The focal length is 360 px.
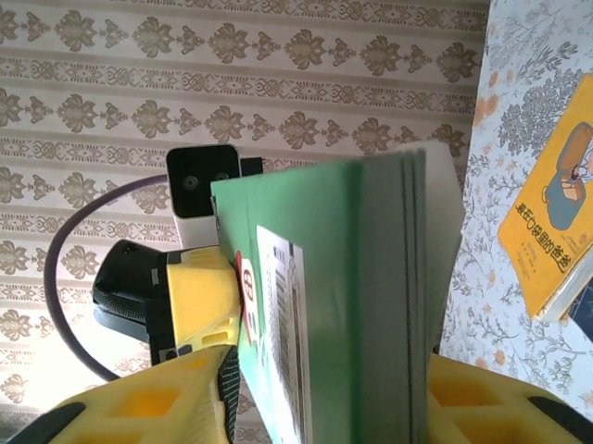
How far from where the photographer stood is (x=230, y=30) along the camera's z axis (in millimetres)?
634

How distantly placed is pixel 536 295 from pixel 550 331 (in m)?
0.05

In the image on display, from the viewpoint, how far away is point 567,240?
0.34m

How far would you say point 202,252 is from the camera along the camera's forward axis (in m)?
0.17

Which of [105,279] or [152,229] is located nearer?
[105,279]

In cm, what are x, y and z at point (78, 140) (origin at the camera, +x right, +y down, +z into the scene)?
(-41.0, -15.2, 66.5)

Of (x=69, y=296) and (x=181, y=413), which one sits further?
(x=69, y=296)

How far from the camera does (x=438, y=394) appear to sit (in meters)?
0.07

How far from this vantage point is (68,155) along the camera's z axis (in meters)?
0.67

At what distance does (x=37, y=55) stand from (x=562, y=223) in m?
0.84

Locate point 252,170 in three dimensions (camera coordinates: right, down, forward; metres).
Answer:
(-0.028, -0.031, 0.217)

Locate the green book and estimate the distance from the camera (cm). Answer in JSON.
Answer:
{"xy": [343, 305], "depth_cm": 5.0}

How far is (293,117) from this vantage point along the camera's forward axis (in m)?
0.66

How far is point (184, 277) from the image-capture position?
0.474 ft

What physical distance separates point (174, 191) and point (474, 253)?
500 millimetres

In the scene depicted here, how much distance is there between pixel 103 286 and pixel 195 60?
1.692ft

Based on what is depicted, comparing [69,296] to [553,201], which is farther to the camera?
[69,296]

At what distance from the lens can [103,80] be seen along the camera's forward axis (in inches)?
25.51
